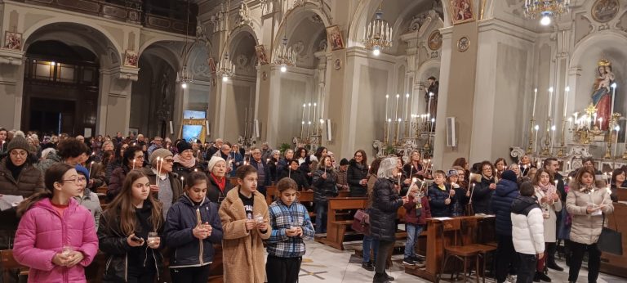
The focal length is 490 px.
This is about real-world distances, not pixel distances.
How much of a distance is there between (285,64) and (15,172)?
37.0 feet

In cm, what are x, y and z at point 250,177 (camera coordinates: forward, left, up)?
(396, 51, -29)

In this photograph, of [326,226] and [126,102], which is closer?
[326,226]

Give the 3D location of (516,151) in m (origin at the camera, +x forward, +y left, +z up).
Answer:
(11.27, -4.62, -0.23)

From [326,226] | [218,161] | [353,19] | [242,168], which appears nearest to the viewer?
[242,168]

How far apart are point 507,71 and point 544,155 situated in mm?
2120

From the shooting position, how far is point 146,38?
75.9ft

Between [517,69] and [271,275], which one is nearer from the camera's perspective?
[271,275]

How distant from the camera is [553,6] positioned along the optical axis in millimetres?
8320

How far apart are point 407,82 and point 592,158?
6.84 metres

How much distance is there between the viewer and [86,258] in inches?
121

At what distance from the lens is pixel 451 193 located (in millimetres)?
6977

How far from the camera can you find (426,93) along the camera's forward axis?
50.8ft

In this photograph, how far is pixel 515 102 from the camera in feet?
37.9

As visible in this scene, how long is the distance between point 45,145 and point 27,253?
10.8 metres

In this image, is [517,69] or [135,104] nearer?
[517,69]

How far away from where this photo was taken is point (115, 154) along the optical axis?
6.99 m

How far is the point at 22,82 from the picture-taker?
2100cm

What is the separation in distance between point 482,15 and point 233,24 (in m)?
12.5

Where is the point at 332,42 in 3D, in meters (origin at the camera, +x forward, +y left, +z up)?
(15.22, -0.59, 3.03)

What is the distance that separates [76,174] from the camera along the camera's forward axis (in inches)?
122

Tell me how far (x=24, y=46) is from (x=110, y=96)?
413 centimetres

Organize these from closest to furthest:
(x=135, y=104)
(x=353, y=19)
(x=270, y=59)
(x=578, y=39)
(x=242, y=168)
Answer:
(x=242, y=168) < (x=578, y=39) < (x=353, y=19) < (x=270, y=59) < (x=135, y=104)
